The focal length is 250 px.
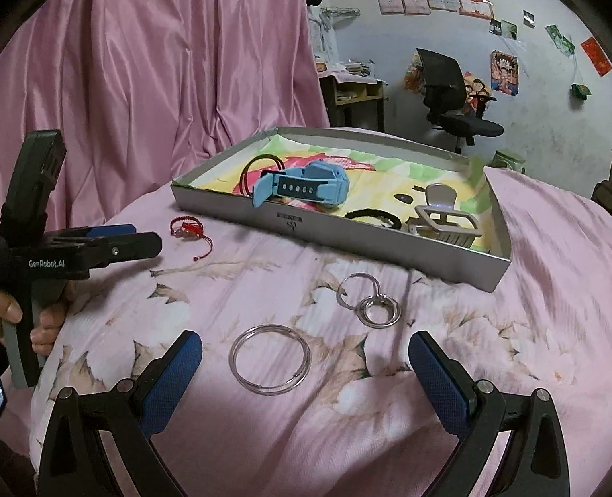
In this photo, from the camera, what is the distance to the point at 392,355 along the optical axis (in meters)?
0.122

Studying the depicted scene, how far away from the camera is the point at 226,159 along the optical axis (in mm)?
335

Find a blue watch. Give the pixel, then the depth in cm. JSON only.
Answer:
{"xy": [305, 185], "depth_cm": 21.1}

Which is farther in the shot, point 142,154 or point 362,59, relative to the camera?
point 362,59

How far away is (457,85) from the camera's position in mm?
1240

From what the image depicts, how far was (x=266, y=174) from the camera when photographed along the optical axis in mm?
210

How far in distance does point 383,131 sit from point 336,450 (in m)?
2.198

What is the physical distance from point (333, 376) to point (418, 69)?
2.189 m

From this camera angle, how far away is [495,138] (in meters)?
1.370

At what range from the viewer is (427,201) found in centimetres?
18.9

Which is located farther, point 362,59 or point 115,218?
point 362,59

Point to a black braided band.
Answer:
(376, 214)

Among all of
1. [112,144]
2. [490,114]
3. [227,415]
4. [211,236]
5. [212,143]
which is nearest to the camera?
[227,415]

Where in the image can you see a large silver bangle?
(270, 359)

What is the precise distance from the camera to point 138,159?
0.406 metres

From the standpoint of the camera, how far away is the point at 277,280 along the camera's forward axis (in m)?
0.173

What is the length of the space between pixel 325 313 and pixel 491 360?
113 millimetres

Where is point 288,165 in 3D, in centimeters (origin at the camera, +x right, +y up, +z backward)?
(-2.5, 12.1, -34.3)

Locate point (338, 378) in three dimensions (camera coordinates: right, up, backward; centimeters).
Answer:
(1.7, -6.6, -11.3)

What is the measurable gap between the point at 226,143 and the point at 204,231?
26.66 inches
